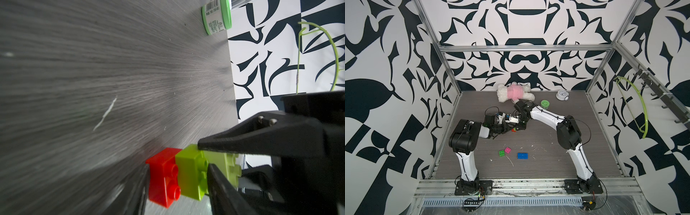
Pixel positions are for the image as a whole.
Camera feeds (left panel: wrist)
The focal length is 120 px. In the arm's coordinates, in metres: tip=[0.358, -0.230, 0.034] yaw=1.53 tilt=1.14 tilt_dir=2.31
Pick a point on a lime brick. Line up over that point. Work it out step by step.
Lime brick: at (192, 177)
Spot straight below the gripper: (174, 171)
Error right in the image ≈ 0.002 m
Error up in the image ≈ -0.001 m
Image right, in the arm's axes = (cos(yaw), sin(yaw)) = (cos(1.53), sin(1.53)) = (0.041, 0.999)
Image up, in the arm's axes = (-sin(yaw), cos(yaw)) = (-0.999, 0.041)
Move = error right · image right + error up · image up = 0.002 · (0.041, 0.999) + (-0.001) · (-0.999, 0.041) = (0.001, 0.002) m
New position = tip + move = (0.358, -0.230) + (0.001, 0.002) = (0.359, -0.228) m
Length of the move = √(0.001² + 0.002²) = 0.002 m
Already lined up (within 0.02 m)? 0.002 < 0.02, so yes
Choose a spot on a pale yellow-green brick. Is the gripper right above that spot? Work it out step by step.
Pale yellow-green brick: at (227, 163)
Spot straight below the gripper: (174, 171)
Error right in the image ≈ 0.018 m
Error up in the image ≈ 0.008 m
Image right, in the arm's axes = (cos(yaw), sin(yaw)) = (cos(1.53), sin(1.53)) = (0.041, 0.999)
Image up, in the arm's axes = (-sin(yaw), cos(yaw)) = (-0.999, 0.041)
Move = error right · image right + error up · image up = 0.018 · (0.041, 0.999) + 0.008 · (-0.999, 0.041) = (-0.007, 0.018) m
New position = tip + move = (0.358, -0.230) + (-0.007, 0.018) = (0.351, -0.212) m
Length of the move = √((-0.007)² + 0.018²) = 0.019 m
Lined up (within 0.02 m)? 0.019 < 0.02, so yes
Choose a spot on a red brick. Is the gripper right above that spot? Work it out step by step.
Red brick: at (164, 182)
Spot straight below the gripper: (174, 171)
Error right in the image ≈ -0.012 m
Error up in the image ≈ -0.003 m
Image right, in the arm's axes = (cos(yaw), sin(yaw)) = (cos(1.53), sin(1.53)) = (0.041, 0.999)
Image up, in the arm's axes = (-sin(yaw), cos(yaw)) = (-0.999, 0.041)
Move = error right · image right + error up · image up = -0.012 · (0.041, 0.999) + (-0.003) · (-0.999, 0.041) = (0.003, -0.012) m
New position = tip + move = (0.358, -0.230) + (0.003, -0.012) = (0.361, -0.242) m
Length of the move = √(0.003² + (-0.012)²) = 0.012 m
Lined up (within 0.02 m)? 0.012 < 0.02, so yes
